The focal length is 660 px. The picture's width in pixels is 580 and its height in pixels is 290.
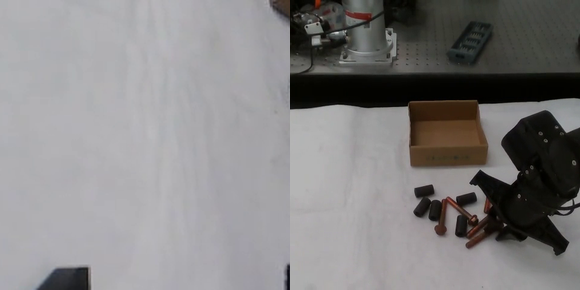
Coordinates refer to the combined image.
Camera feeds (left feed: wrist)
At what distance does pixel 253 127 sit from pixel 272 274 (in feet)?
0.29

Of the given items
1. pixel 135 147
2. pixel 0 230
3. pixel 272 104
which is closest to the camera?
pixel 0 230

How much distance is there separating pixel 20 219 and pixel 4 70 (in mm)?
66

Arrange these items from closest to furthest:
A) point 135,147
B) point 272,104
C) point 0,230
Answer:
point 0,230, point 135,147, point 272,104

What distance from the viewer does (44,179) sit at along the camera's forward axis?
0.26 m

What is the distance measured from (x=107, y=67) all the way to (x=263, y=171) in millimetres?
104

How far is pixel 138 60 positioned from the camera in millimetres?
330

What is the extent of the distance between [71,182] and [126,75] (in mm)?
75

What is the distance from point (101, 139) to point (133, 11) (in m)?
0.09

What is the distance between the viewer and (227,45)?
391 mm

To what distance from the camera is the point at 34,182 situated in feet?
0.83

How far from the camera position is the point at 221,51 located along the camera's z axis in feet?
1.26

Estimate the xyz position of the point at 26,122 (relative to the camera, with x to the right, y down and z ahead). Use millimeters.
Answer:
(-47, -9, 265)

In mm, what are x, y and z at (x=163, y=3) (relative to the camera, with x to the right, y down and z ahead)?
(11, -80, 370)

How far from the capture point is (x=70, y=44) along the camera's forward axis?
0.997 ft

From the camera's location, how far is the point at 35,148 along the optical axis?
26.1 centimetres

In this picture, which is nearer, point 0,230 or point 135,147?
point 0,230

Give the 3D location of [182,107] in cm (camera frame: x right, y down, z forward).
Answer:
(1.9, -1.9, 33.4)

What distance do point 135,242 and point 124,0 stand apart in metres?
0.14

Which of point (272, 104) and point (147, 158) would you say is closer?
point (147, 158)

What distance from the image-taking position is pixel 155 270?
0.27 metres

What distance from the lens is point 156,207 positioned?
11.32 inches
